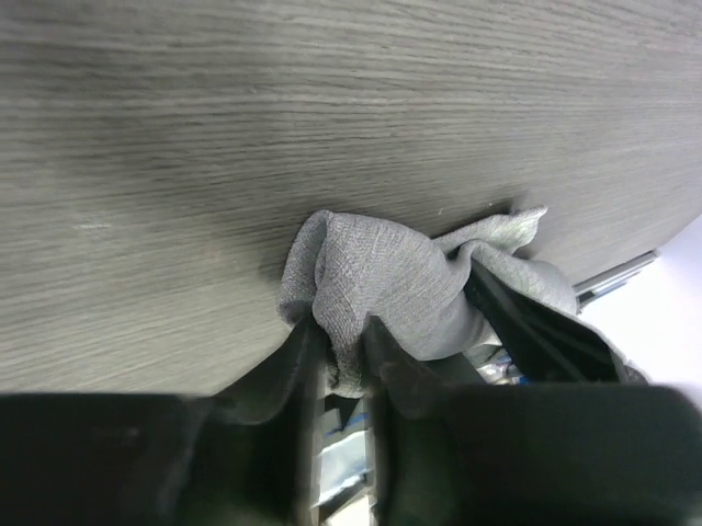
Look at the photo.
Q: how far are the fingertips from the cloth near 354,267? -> About 2.3 centimeters.
